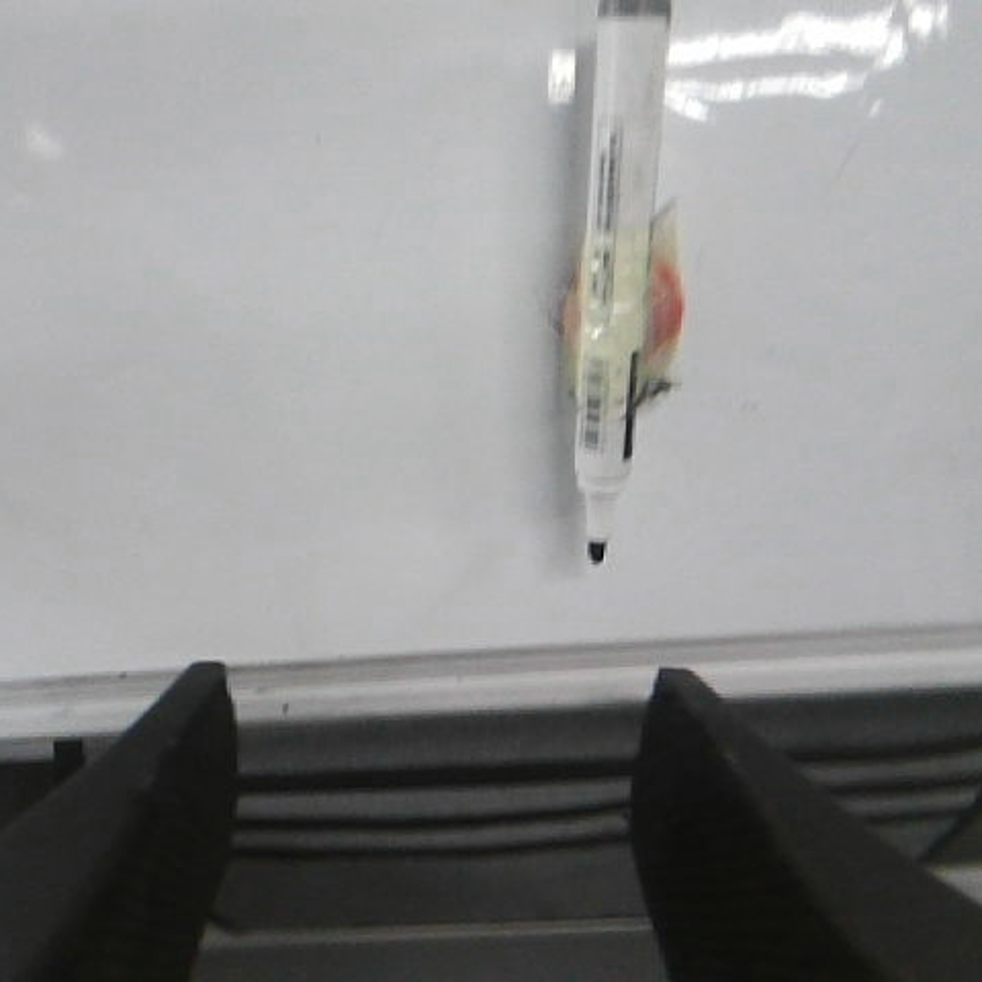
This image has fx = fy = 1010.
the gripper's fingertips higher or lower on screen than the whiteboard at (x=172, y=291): Lower
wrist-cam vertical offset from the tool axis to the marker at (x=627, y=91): 6.7 centimeters up
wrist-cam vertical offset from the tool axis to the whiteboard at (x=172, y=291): 1.9 centimeters up
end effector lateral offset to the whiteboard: 6.6 centimeters left
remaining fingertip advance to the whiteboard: 16.3 centimeters
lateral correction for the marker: Right
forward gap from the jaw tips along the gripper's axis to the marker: 15.5 centimeters
